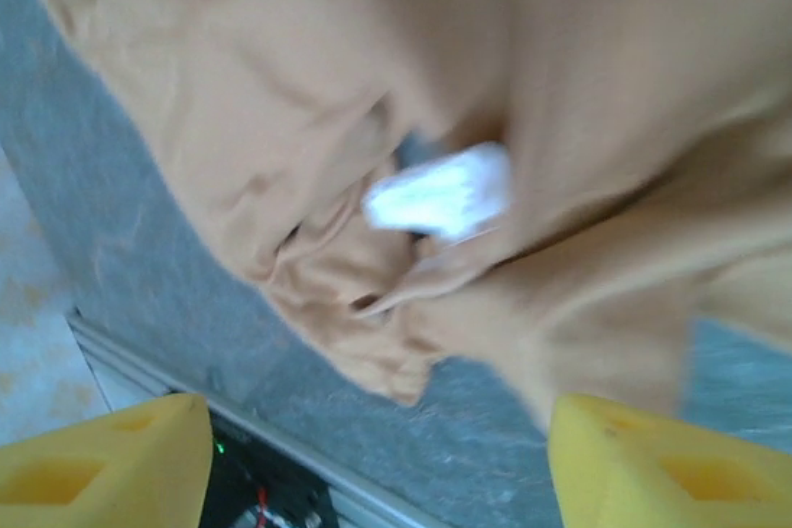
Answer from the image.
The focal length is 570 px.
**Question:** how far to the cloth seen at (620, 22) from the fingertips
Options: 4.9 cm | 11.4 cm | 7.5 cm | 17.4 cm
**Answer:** 11.4 cm

